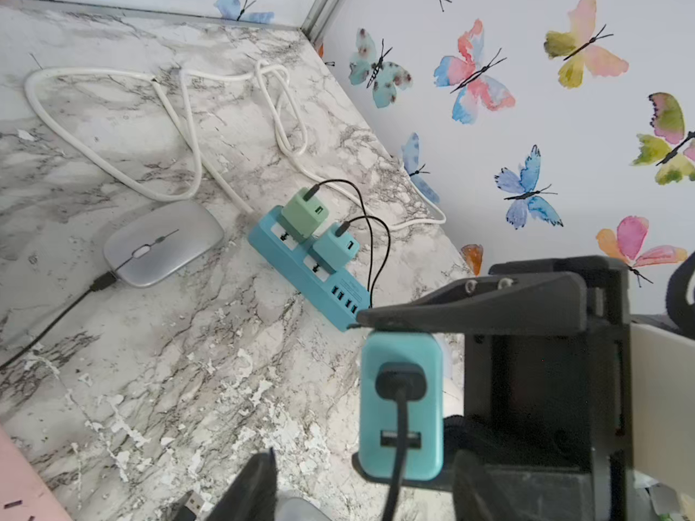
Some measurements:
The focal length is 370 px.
- A time-of-flight sensor at the camera times light round trips. Which gives the shorter round trip: the silver oval wireless mouse at (155, 244) or the small teal plastic charger block at (416, 349)?
a. the small teal plastic charger block b. the silver oval wireless mouse
- a
- Asked which side of the silver oval wireless mouse at (155, 244) the teal power strip at (333, 292) is on, which answer would be a lie, left or right?
a. left b. right
- a
- Reading the image from its top edge downward, does the silver oval wireless mouse at (155, 244) come after the small teal plastic charger block at (416, 349)?
a. yes b. no
- b
- If I'm facing the camera, should I look to my right or left of the silver oval wireless mouse at (155, 244) to find the teal power strip at (333, 292)?
a. right b. left
- b
